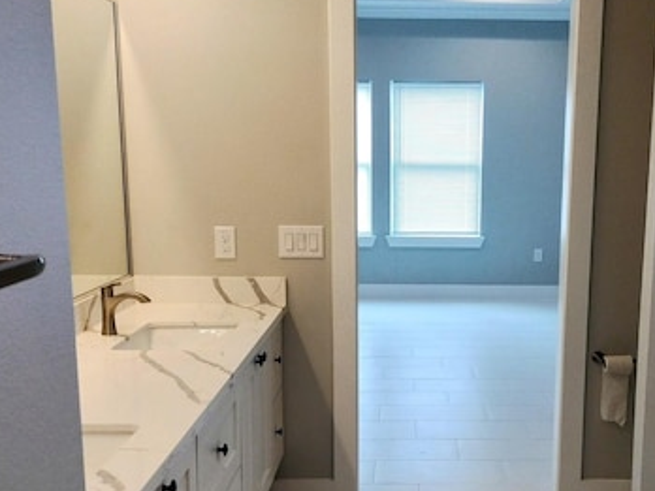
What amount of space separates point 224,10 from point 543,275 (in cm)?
544

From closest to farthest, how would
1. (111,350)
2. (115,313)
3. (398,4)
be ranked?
(111,350)
(115,313)
(398,4)

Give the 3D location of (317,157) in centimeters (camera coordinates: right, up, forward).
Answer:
(-3, 32, 290)

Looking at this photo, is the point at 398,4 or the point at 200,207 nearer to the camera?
the point at 200,207

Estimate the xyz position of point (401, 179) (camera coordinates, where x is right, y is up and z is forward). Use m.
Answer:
(0.74, 0.64, 7.68)

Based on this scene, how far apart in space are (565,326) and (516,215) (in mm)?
4797

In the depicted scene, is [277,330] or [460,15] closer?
[277,330]

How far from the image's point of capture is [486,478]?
3295 mm

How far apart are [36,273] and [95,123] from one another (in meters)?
2.07

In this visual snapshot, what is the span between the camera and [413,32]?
292 inches

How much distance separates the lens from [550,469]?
334 centimetres

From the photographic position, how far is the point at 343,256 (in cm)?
292

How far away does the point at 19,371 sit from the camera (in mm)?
797

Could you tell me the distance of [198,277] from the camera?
299 centimetres

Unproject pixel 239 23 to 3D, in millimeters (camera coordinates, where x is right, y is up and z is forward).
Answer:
(-297, 778, 2878)

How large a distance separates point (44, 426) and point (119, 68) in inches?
88.9

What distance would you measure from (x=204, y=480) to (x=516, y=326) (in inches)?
192

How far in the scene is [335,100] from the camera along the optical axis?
2.85m

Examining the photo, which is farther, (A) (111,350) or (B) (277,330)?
(B) (277,330)

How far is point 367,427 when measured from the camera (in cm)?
400

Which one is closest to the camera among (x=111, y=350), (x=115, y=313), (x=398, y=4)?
(x=111, y=350)

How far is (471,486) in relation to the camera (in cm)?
322

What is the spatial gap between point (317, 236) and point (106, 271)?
0.74 m
